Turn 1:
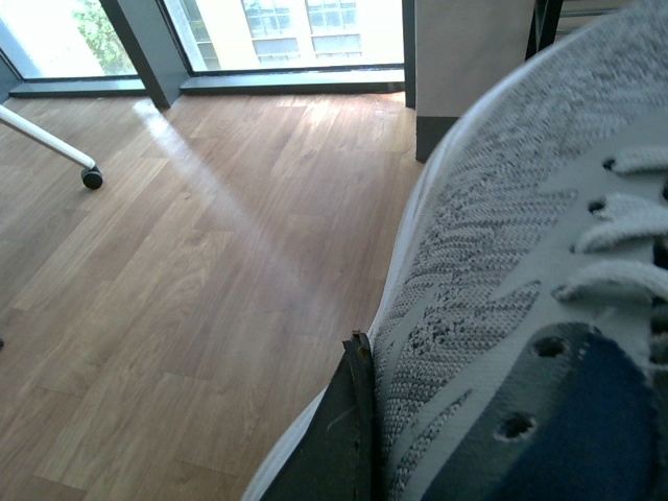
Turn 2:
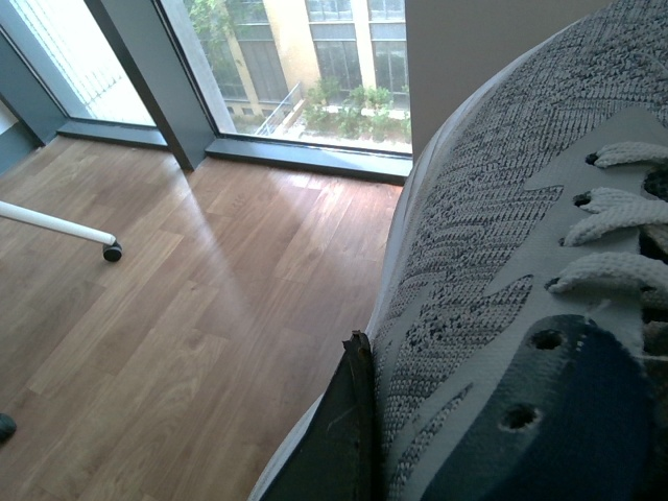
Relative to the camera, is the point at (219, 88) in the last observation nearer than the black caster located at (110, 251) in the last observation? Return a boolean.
false

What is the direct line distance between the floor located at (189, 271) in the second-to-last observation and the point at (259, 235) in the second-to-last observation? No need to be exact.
16 cm

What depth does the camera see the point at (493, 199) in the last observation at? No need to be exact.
10 cm

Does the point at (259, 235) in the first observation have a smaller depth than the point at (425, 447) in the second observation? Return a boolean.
false

